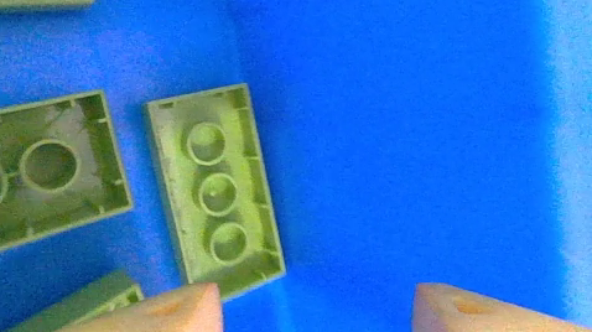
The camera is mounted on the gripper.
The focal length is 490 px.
Question: Determine if the end effector, advanced 10 centimeters along its pointing direction, would still be short of the green brick at 204,139. Yes or no?
Answer: no

Question: is the green brick at 204,139 more right than the gripper fingers
Yes or no?
Answer: no

